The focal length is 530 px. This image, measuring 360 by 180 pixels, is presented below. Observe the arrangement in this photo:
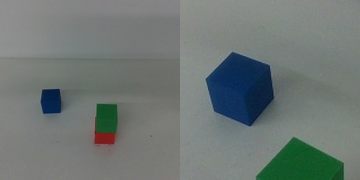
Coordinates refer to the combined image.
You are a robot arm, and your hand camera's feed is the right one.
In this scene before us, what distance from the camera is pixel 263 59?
25.46 inches

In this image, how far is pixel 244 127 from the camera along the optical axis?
1.879ft

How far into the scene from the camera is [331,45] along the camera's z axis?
2.143ft

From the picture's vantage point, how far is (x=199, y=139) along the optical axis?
56.7 centimetres

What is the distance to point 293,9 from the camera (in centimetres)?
70.8

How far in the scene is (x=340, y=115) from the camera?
1.885ft

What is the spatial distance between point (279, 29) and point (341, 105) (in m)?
0.152

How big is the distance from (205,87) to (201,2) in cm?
16.2

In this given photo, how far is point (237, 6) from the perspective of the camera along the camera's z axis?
722mm

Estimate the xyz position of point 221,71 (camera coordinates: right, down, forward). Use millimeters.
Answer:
(-51, -19, 561)

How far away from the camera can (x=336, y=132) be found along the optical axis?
1.828ft

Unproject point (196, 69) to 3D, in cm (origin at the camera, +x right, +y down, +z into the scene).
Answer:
(-8.7, -2.4, 64.3)

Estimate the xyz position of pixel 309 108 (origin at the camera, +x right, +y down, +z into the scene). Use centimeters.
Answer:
(4.3, 2.0, 58.5)

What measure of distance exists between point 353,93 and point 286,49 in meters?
0.110

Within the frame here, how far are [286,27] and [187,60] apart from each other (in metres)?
0.133

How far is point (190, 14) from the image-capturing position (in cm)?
71.8

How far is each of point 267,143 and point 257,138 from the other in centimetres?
1.2
